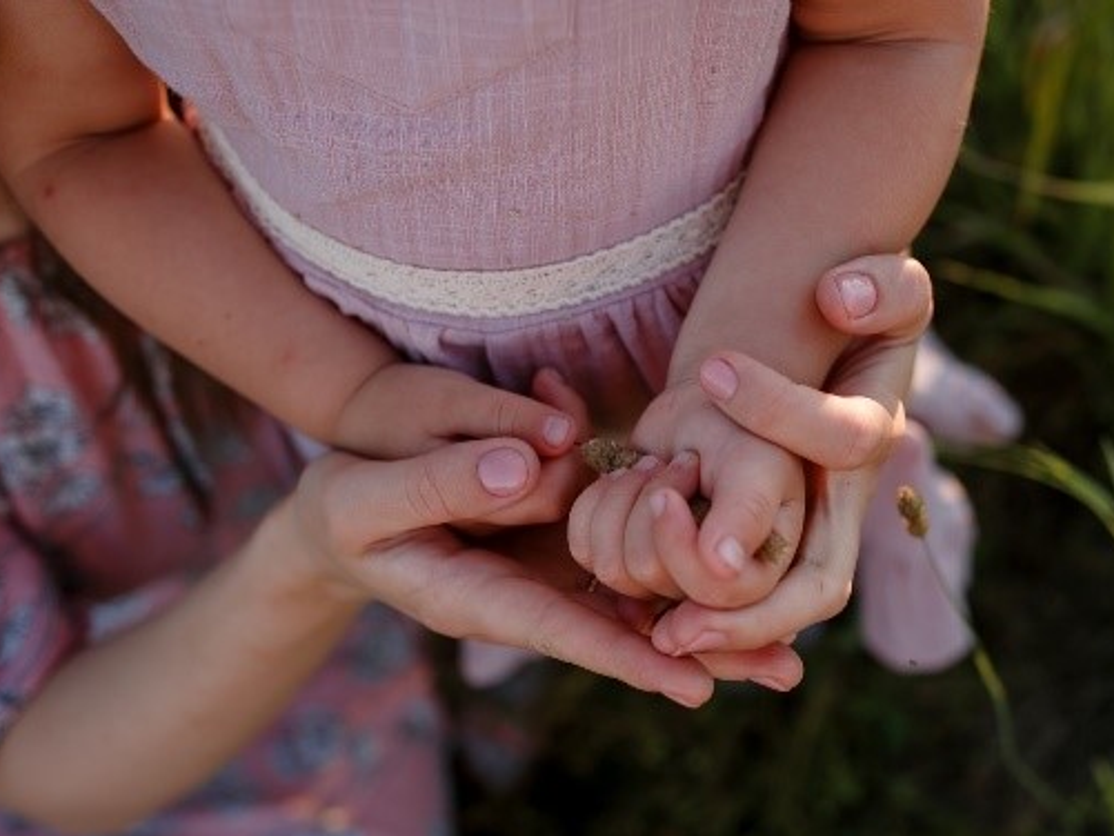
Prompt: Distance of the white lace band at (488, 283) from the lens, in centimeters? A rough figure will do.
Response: About 79cm

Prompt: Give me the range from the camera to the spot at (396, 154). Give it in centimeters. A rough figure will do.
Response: About 73cm

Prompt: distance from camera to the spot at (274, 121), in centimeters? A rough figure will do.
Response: About 73cm

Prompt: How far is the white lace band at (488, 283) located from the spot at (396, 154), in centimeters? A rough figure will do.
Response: About 7cm

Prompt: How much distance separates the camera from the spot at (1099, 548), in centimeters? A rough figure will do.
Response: About 117cm

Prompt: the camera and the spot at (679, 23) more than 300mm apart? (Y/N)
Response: Y

